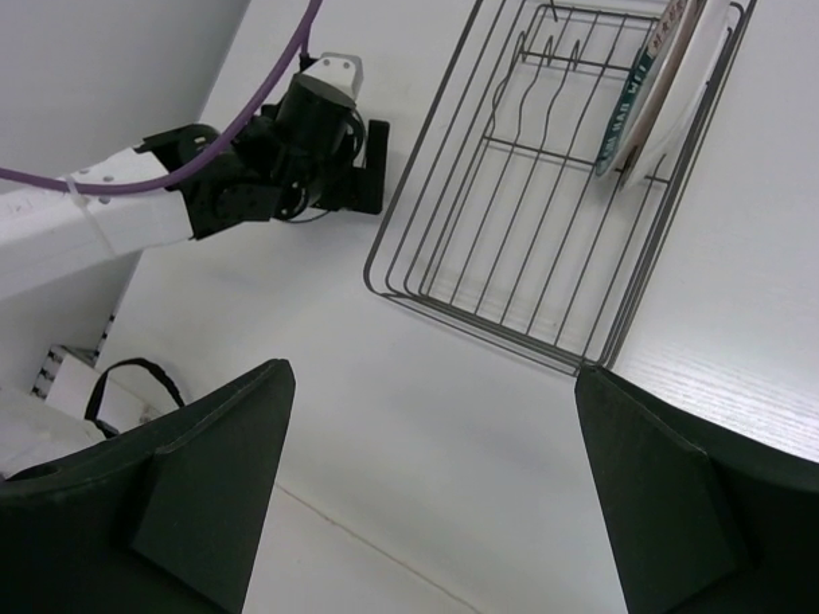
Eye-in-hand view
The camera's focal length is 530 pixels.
Compared with the jaws, the dish rack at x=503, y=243 is off to the right.
The forward offset of the dish rack from the gripper's fingertips along the gripper's pointing direction is 13.6 inches.
